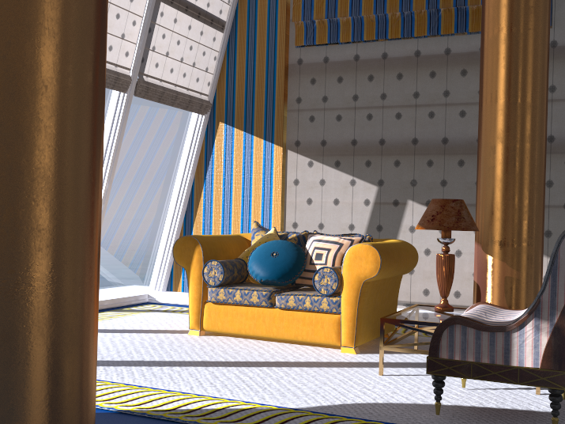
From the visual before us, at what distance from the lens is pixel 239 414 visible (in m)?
3.48

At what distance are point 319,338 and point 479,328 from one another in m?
2.04

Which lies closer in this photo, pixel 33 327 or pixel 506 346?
pixel 33 327

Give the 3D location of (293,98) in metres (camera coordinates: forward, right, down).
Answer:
(7.77, 0.12, -1.25)

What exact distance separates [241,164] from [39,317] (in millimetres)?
6842

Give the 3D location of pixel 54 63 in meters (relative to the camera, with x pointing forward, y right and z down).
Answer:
(1.20, -0.39, -0.25)

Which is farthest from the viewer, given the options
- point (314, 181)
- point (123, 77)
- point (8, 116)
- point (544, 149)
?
point (314, 181)

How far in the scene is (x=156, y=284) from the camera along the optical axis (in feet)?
27.3

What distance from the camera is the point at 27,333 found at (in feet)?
3.84

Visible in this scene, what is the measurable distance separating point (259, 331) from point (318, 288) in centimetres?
63

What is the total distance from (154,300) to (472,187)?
369cm

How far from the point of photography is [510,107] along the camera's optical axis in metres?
5.03

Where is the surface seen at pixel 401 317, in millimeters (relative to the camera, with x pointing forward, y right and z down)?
(10054, 1712, 1522)

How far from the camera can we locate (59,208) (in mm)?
1217

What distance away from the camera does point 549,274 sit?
3.25 meters

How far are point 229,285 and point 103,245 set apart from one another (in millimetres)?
26763

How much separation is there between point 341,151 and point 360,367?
3.31 meters

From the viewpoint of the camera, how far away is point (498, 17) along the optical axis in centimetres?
510

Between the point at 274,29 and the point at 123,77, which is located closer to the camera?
the point at 123,77

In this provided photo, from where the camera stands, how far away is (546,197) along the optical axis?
661cm

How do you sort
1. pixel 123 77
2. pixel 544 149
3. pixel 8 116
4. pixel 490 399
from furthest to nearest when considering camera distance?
pixel 123 77 → pixel 544 149 → pixel 490 399 → pixel 8 116

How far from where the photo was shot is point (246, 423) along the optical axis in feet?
10.9

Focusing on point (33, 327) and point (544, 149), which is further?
point (544, 149)
